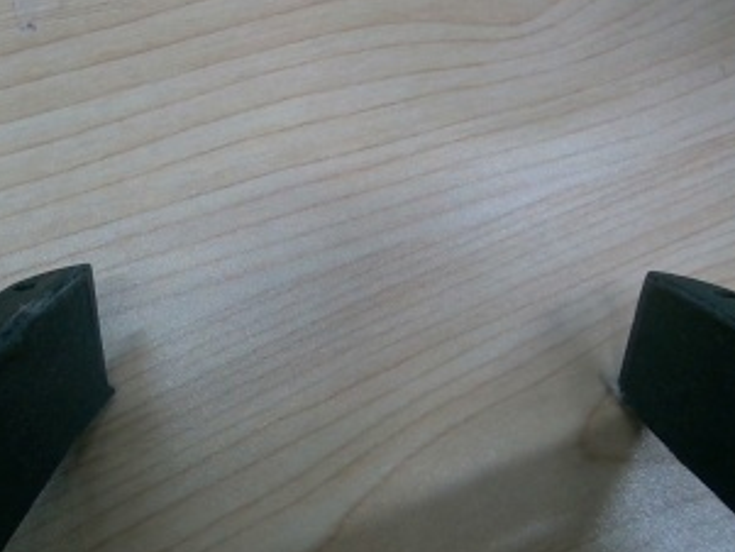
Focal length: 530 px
What's the distance to pixel (x=724, y=472) from the camera position? -> Approx. 7.5 centimeters.
What's the distance to pixel (x=709, y=335) from the camera position? -> Approx. 7.5 centimeters.
What's the distance to pixel (x=184, y=316) from the camera position? -> Approx. 10.1 centimeters.
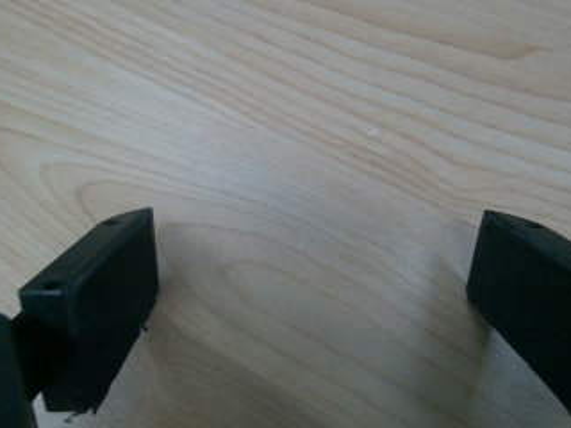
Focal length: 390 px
What's the distance to pixel (x=97, y=332) from the camera position? -> Approx. 6.6 centimeters.
What's the distance to pixel (x=293, y=127) from the camera position? -> Approx. 12.9 centimeters.
What's the distance to pixel (x=446, y=145) from the camera position? -> Approx. 12.7 centimeters.
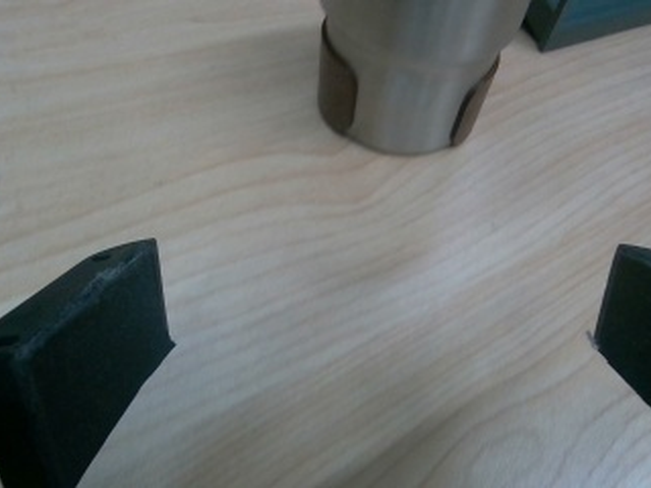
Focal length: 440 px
What's the distance to pixel (x=462, y=354) from the camera position? -> Approx. 13.6 centimeters.
What's the distance to pixel (x=623, y=62) from the camera position? -> Approx. 22.5 centimeters.
What's the distance to pixel (x=194, y=293) from the camera position? -> Approx. 14.1 centimeters.
